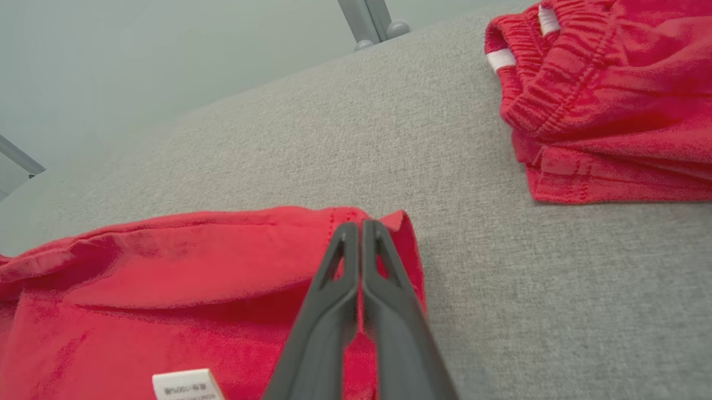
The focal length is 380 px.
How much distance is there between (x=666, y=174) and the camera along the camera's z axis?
133 mm

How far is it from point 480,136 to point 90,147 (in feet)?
3.304

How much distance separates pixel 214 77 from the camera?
2.353 ft

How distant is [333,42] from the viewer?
645 millimetres

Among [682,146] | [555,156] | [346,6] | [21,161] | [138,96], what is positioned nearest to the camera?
[682,146]

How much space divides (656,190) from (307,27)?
601 mm

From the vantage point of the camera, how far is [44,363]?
0.202 metres

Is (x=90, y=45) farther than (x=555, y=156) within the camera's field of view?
Yes

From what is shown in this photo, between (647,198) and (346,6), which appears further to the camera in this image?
(346,6)

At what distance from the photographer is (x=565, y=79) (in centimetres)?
13.6

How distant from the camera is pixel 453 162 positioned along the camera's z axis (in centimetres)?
19.1

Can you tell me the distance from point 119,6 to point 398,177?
2.259 feet

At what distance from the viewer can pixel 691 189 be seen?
13.1 centimetres

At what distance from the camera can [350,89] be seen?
0.289 metres

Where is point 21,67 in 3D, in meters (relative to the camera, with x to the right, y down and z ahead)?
(-0.690, -0.275, 0.743)

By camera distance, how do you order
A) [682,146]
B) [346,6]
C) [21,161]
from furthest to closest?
[21,161] > [346,6] > [682,146]

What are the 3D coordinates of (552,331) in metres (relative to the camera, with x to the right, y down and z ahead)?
(0.067, 0.045, 0.128)

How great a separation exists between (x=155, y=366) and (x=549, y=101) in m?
0.205

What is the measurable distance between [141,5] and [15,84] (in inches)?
15.96

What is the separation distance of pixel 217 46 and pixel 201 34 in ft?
0.103

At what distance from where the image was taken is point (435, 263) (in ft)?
0.524

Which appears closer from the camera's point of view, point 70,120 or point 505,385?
point 505,385

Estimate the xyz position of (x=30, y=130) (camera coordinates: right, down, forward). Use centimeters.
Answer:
(-79.0, -16.9, 87.9)
